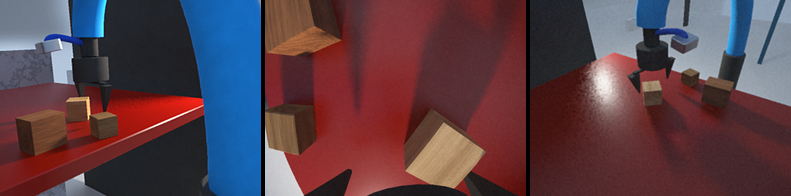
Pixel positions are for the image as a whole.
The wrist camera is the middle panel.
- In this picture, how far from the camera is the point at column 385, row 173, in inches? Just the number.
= 7.0
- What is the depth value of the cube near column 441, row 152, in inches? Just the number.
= 4.7
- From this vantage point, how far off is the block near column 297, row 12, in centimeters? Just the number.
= 9.6
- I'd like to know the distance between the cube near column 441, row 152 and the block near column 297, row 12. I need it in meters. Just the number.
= 0.149
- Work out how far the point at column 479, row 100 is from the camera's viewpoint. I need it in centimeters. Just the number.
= 16.3
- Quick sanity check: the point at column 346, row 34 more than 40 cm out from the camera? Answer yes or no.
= No.
